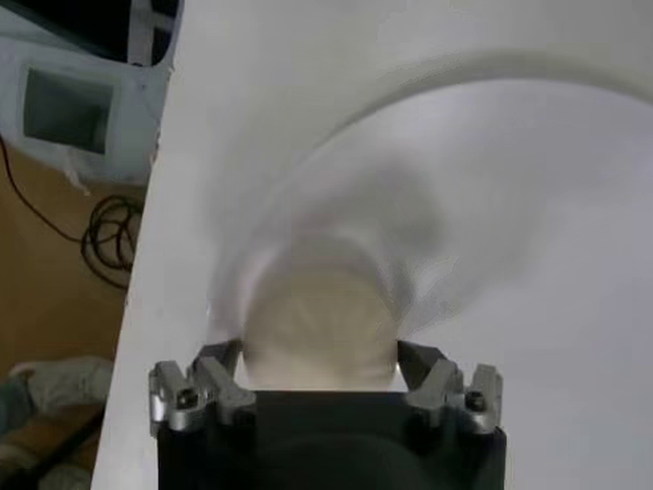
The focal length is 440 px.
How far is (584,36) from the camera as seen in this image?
247 mm

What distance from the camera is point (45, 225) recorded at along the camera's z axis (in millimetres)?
1004

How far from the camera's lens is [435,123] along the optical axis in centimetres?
22.7

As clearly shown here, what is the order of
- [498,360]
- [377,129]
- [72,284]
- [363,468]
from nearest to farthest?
[363,468], [377,129], [498,360], [72,284]

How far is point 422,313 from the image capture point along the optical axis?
24.6 centimetres

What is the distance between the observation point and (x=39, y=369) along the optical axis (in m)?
0.972

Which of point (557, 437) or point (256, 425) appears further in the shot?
point (557, 437)

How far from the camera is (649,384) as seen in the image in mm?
244

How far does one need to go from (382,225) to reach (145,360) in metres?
0.160

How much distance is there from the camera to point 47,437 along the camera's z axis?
1015 millimetres

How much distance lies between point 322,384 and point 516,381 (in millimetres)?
108

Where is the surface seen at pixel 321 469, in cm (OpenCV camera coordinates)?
(-0.2, 6.3, 12.3)

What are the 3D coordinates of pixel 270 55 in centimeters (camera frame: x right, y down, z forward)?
(-3.2, -10.8, 25.1)

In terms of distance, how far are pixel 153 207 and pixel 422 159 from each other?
0.508 ft

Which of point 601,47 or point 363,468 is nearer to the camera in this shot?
point 363,468

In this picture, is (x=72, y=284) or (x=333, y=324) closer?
(x=333, y=324)

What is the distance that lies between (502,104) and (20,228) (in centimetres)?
113.2

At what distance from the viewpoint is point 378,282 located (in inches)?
9.62

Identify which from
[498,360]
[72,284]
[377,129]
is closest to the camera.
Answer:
[377,129]

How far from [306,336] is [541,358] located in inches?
5.08

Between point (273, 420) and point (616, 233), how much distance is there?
0.203m

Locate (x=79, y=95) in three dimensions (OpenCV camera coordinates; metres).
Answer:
(-0.457, -0.276, 0.783)

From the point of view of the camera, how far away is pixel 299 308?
0.233m
